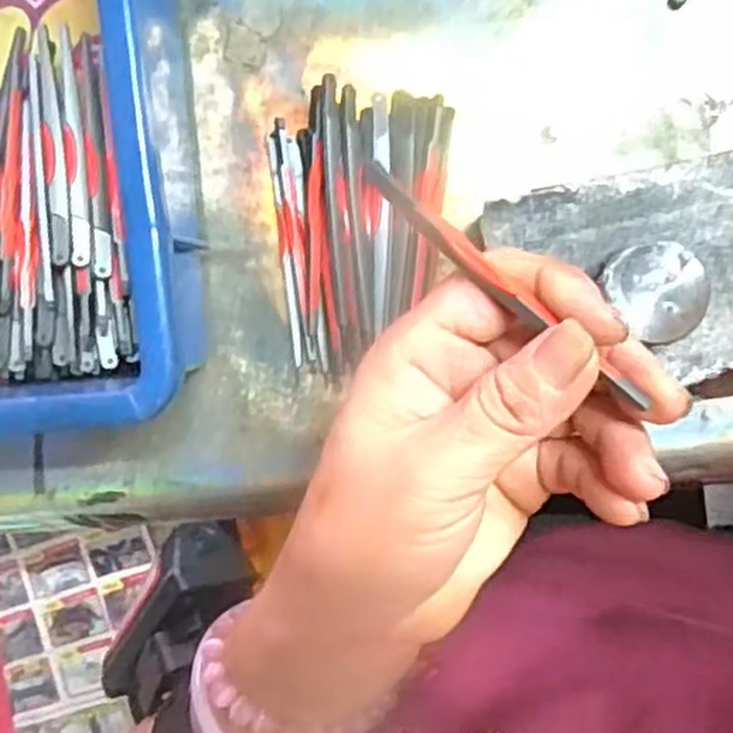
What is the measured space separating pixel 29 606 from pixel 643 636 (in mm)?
569

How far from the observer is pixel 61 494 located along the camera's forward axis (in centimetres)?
38.4

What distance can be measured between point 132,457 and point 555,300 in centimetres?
23.5

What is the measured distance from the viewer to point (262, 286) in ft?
1.17

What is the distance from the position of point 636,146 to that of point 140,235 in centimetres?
19.5

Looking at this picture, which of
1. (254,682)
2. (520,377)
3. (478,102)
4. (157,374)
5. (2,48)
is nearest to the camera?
(520,377)

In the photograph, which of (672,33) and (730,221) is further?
(672,33)

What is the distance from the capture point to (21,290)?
1.081 feet

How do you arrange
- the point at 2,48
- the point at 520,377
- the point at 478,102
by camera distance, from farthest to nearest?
1. the point at 2,48
2. the point at 478,102
3. the point at 520,377

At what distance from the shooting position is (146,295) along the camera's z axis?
294 millimetres

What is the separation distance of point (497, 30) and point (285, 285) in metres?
0.14

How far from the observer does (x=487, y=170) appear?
1.078 ft

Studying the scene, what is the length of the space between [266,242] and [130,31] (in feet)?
0.34

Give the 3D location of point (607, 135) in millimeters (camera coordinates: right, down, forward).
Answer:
(98, -94, 317)

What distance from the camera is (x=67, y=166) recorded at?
323 millimetres

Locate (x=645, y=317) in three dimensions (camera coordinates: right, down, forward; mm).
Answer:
(93, -17, 266)

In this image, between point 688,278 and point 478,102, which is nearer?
point 688,278

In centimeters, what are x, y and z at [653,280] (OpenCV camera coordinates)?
(9.6, -2.9, 26.5)

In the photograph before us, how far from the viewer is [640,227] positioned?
0.28 meters

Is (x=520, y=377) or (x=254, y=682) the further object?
(x=254, y=682)

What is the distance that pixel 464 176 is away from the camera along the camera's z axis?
0.33 meters

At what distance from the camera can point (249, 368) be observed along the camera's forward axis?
364 millimetres
